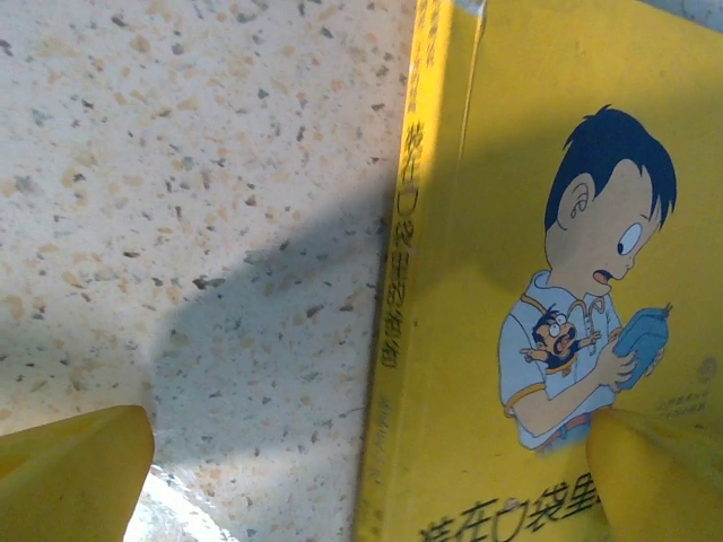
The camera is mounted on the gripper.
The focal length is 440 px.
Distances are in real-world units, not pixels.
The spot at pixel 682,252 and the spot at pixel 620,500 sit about 9 centimetres from each other.
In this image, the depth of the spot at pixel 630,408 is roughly 15 centimetres.
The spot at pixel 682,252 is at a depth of 14 centimetres.
